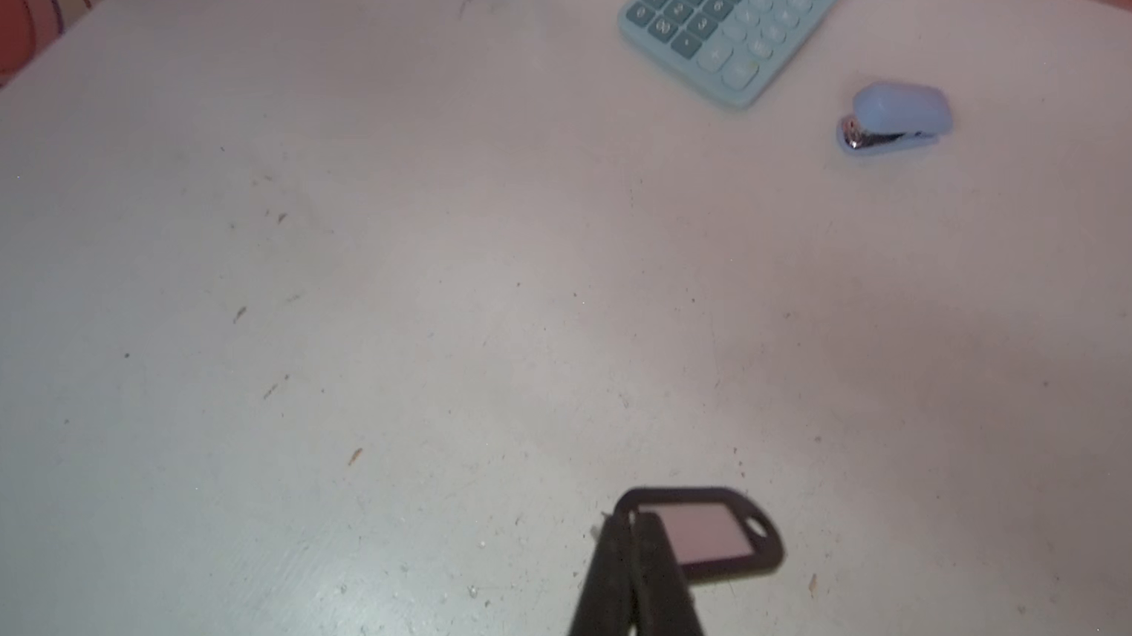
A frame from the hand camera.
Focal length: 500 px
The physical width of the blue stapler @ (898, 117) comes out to 0.044 metres.
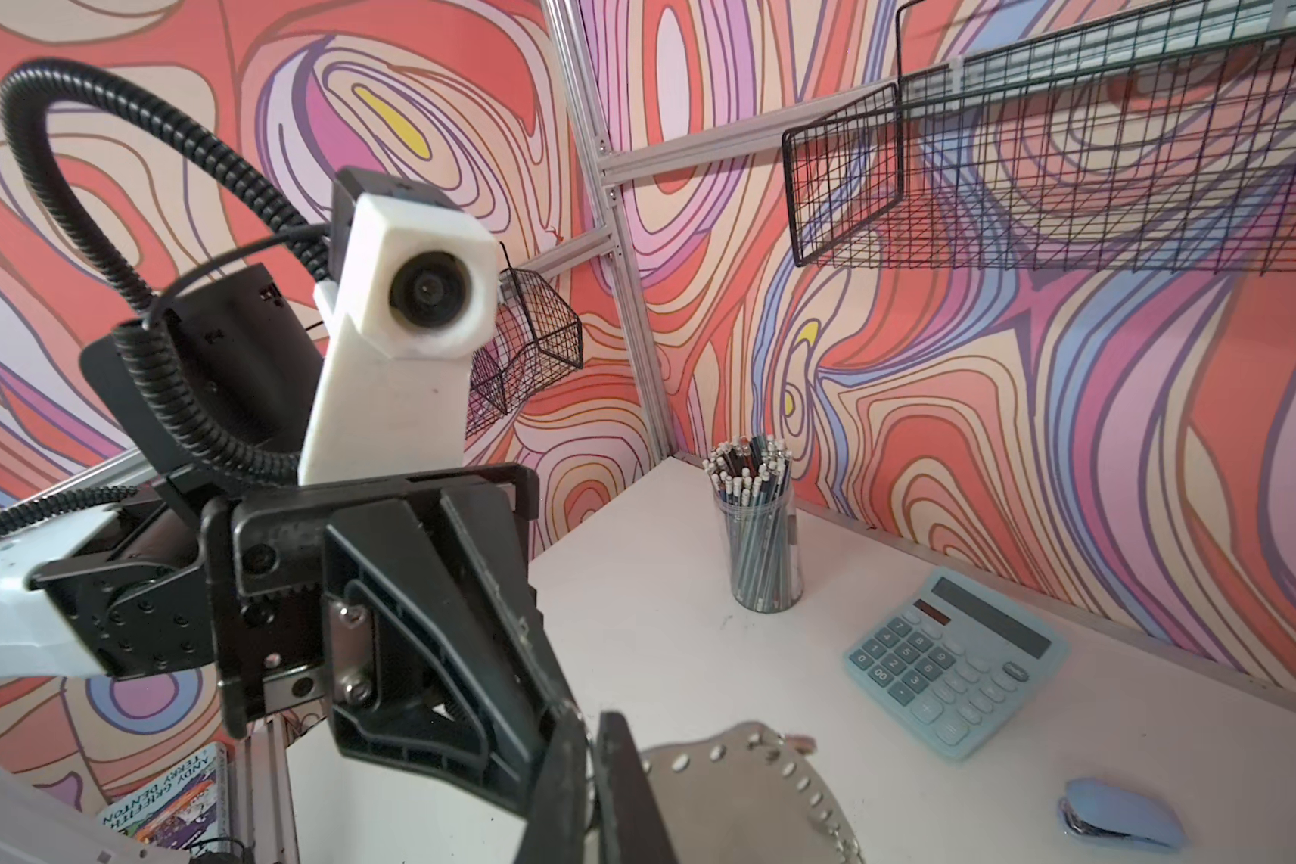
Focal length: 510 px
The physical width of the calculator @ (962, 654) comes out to 0.157 metres.
